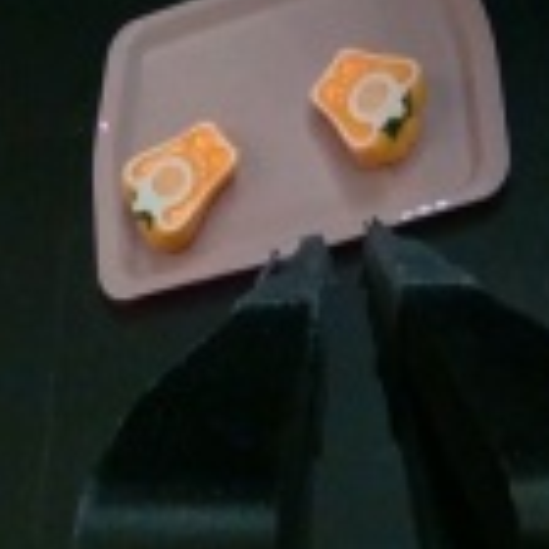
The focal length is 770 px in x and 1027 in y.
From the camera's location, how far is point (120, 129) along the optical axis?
45.7cm

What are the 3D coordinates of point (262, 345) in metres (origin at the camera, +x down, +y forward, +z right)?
(0.007, 0.103, -0.002)

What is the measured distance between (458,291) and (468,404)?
28 millimetres

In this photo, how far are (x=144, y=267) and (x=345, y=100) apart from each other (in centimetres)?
12.6

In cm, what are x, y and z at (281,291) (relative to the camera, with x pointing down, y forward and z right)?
(0.2, 11.8, 0.1)

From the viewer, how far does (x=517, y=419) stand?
82 millimetres

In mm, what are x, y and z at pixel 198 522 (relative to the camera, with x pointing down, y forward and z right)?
(17, 74, -7)

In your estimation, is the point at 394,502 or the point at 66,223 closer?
the point at 394,502

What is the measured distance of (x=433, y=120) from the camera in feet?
1.34

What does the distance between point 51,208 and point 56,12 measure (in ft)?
0.42

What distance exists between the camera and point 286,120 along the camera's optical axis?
0.43 metres

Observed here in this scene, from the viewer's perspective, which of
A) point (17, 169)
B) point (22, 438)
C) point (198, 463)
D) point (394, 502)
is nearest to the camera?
point (198, 463)

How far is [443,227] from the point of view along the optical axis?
0.39 meters

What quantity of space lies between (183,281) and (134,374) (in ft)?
0.14

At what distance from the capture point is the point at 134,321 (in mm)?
411

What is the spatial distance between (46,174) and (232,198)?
125mm

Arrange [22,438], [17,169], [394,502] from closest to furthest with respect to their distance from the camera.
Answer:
[394,502]
[22,438]
[17,169]

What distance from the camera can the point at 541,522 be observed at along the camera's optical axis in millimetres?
72

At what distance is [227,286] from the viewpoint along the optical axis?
15.93 inches

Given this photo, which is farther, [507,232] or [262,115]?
[262,115]

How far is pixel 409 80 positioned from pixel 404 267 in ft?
0.95

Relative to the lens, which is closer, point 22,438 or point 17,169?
point 22,438

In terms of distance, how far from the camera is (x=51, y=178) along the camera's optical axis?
46.6 centimetres
